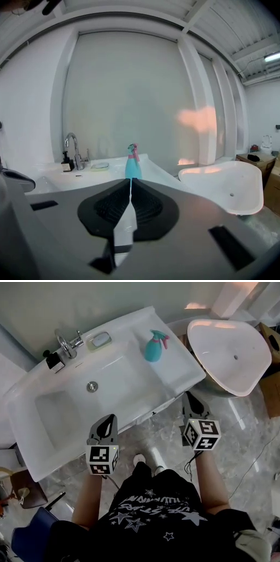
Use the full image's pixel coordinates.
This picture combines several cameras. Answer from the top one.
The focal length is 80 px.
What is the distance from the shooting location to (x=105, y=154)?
71.8cm

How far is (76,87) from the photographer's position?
1.960 ft

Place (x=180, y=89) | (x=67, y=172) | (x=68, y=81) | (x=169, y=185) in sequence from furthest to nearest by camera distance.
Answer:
1. (x=180, y=89)
2. (x=68, y=81)
3. (x=67, y=172)
4. (x=169, y=185)

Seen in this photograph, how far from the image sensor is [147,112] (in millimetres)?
812

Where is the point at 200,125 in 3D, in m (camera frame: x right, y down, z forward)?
(0.818, -0.188, 0.970)

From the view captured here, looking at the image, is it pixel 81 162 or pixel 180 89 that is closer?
pixel 81 162

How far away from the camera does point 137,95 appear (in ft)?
2.55

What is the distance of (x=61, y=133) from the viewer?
57.8cm

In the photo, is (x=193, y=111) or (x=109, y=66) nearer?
(x=109, y=66)

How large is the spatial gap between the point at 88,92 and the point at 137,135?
0.65 m

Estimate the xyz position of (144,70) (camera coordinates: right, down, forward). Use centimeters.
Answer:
(6.1, -80.3, 78.1)

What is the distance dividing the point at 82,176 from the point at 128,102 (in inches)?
29.03

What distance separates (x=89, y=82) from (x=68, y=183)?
900 millimetres

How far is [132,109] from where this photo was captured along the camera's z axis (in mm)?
770

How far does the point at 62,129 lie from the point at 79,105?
0.943 feet

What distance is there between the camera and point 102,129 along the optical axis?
70.0cm

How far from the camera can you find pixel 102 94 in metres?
0.68

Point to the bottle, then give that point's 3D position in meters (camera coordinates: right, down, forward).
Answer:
[132, 162], at (-0.032, 0.100, 0.356)
